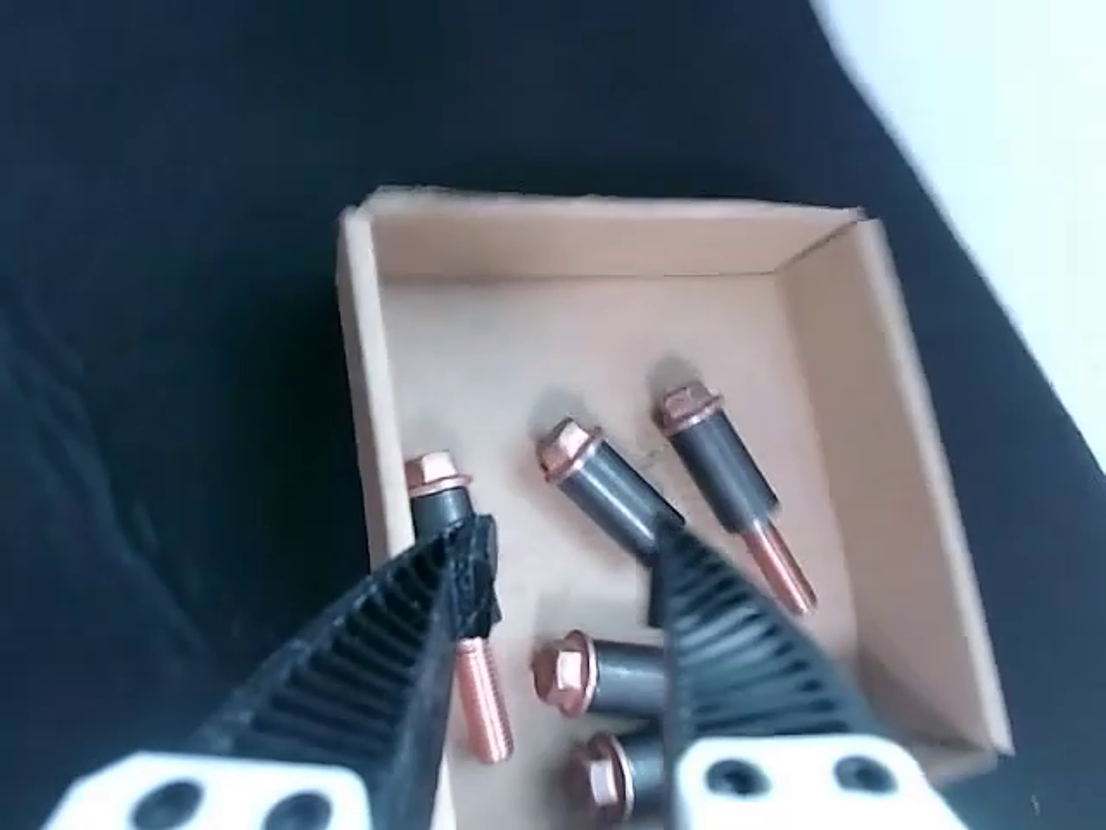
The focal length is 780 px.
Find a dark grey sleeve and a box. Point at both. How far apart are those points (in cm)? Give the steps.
Dark grey sleeve: at (724, 462), depth ≈ 24.1 cm
Box: at (902, 495), depth ≈ 24.0 cm
Difference across the image ≈ 5.4 cm
Depth difference = 24.1 - 24.0 = 0.1 cm
Distance = √(difference across the image² + depth difference²) = √(5.4² + 0.1²) = 5.4 cm
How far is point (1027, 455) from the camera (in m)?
0.32
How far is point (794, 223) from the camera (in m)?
0.24
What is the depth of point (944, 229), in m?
0.33
